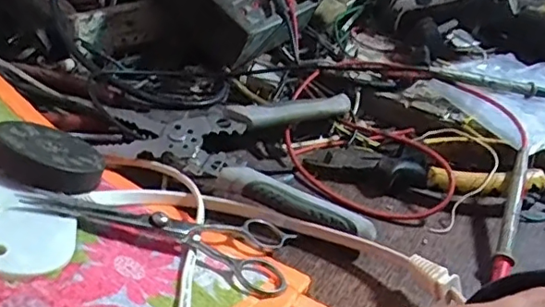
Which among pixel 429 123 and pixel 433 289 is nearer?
pixel 433 289

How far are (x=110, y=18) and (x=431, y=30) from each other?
0.281m

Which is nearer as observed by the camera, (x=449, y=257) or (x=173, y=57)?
(x=449, y=257)

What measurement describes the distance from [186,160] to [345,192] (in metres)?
0.110

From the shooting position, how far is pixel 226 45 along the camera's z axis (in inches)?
18.50

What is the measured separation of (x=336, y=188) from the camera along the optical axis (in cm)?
38.9

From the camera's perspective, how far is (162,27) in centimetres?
51.3

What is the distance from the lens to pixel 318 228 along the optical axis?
33.5cm

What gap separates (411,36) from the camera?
519 mm

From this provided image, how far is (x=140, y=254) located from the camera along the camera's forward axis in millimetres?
284

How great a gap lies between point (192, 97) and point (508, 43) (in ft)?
1.033

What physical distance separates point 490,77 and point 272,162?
20.7 cm

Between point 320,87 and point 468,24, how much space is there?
0.189 metres

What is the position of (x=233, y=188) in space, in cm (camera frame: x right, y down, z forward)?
(-2.4, 2.1, 34.7)

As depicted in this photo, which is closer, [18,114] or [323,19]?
[18,114]

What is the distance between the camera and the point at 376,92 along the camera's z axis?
0.458 metres

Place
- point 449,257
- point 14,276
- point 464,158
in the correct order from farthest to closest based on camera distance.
point 464,158 > point 449,257 > point 14,276

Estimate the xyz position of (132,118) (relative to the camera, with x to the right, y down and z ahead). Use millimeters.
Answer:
(-94, -23, 380)

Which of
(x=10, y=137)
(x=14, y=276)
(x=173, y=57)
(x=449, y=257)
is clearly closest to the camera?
(x=14, y=276)

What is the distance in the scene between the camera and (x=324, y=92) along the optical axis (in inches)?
17.94

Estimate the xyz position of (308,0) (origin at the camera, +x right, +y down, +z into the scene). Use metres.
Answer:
(0.032, -0.136, 0.504)

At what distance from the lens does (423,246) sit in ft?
1.160

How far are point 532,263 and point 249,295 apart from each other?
0.190 metres
